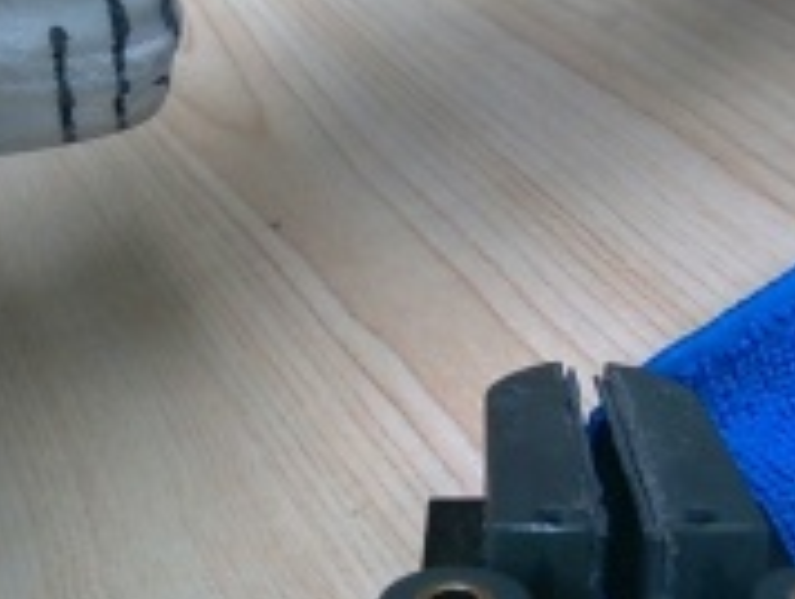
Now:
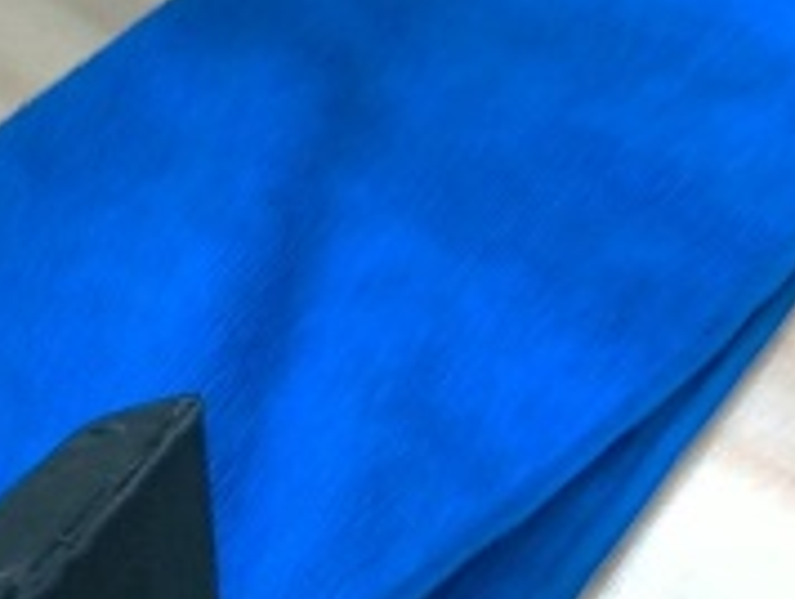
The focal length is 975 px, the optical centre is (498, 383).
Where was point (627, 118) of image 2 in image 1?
out of view
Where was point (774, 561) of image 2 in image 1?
out of view
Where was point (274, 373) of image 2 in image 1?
out of view
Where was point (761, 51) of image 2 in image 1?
out of view
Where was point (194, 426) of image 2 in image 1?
on the gripper
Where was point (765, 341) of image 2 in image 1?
out of view
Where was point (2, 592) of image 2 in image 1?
on the gripper
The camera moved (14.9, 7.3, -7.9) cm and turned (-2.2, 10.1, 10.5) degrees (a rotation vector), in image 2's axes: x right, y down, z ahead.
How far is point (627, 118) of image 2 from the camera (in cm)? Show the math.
Match in image 1: out of view, so can't triangulate
Estimated depth ~ 18.6 cm
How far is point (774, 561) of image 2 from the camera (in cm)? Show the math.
Match in image 1: out of view, so can't triangulate
Estimated depth ~ 14.2 cm
